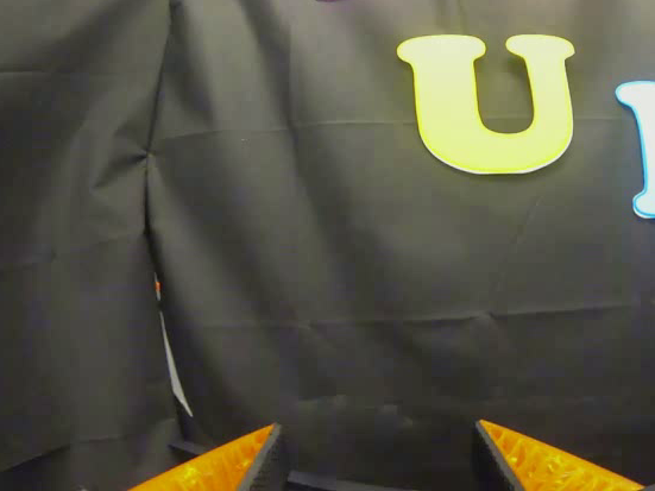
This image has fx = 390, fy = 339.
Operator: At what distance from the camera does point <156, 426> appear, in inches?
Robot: 22.6
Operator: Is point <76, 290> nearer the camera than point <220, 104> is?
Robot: Yes
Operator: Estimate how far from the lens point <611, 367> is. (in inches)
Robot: 21.5
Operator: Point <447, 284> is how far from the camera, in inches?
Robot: 25.3
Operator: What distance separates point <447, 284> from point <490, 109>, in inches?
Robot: 14.7
